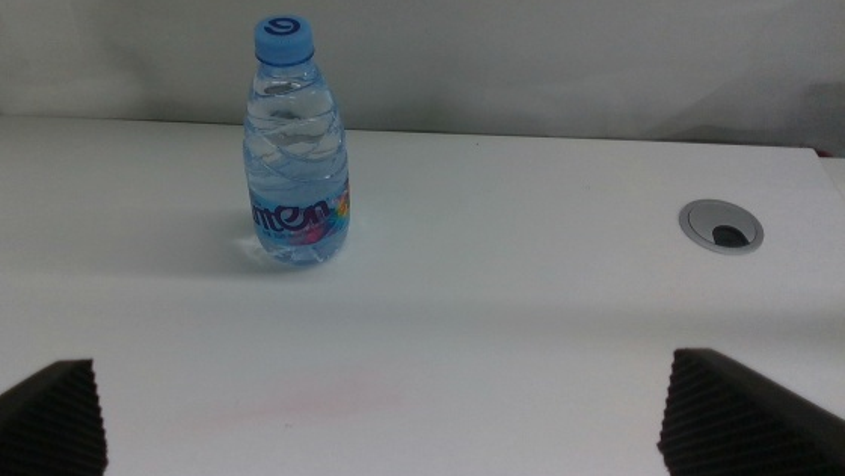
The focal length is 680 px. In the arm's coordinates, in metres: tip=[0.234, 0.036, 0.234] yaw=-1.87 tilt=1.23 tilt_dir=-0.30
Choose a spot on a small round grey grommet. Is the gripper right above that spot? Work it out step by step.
Small round grey grommet: at (719, 225)
Where the gripper would land: below the image
Error right in the image ~ 0.248 m
Error up in the image ~ 0.305 m
Image right, in the arm's axes = (cos(yaw), sin(yaw)) = (cos(-1.87), sin(-1.87)) = (-0.295, -0.956)
Image up, in the arm's axes = (-sin(yaw), cos(yaw)) = (0.956, -0.295)
Move = error right * image right + error up * image up = 0.248 * (-0.295, -0.956) + 0.305 * (0.956, -0.295) = (0.218, -0.327) m
Target = tip + move = (0.234, 0.036) + (0.218, -0.327) = (0.452, -0.291) m
Distance to move = sqrt(0.218**2 + (-0.327)**2) = 0.393 m
Lined up (within 0.02 m)? 0.393 >= 0.02, so no
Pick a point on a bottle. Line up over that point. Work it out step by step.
Bottle: at (296, 159)
Where the gripper would land: below the image
Error right in the image ~ -0.044 m
Error up in the image ~ 0.266 m
Image right, in the arm's axes = (cos(yaw), sin(yaw)) = (cos(-1.87), sin(-1.87)) = (-0.295, -0.956)
Image up, in the arm's axes = (-sin(yaw), cos(yaw)) = (0.956, -0.295)
Move = error right * image right + error up * image up = -0.044 * (-0.295, -0.956) + 0.266 * (0.956, -0.295) = (0.267, -0.036) m
Target = tip + move = (0.234, 0.036) + (0.267, -0.036) = (0.501, 0.000) m
Distance to move = sqrt(0.267**2 + (-0.036)**2) = 0.269 m
Lined up to begin with (within 0.02 m)? 0.269 >= 0.02, so no
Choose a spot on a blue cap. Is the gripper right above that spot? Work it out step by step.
Blue cap: at (282, 32)
Where the gripper would land: below the image
Error right in the image ~ -0.049 m
Error up in the image ~ 0.273 m
Image right, in the arm's axes = (cos(yaw), sin(yaw)) = (cos(-1.87), sin(-1.87)) = (-0.295, -0.956)
Image up, in the arm's axes = (-sin(yaw), cos(yaw)) = (0.956, -0.295)
Move = error right * image right + error up * image up = -0.049 * (-0.295, -0.956) + 0.273 * (0.956, -0.295) = (0.275, -0.034) m
Target = tip + move = (0.234, 0.036) + (0.275, -0.034) = (0.509, 0.002) m
Distance to move = sqrt(0.275**2 + (-0.034)**2) = 0.277 m
Lined up (within 0.02 m)? 0.277 >= 0.02, so no
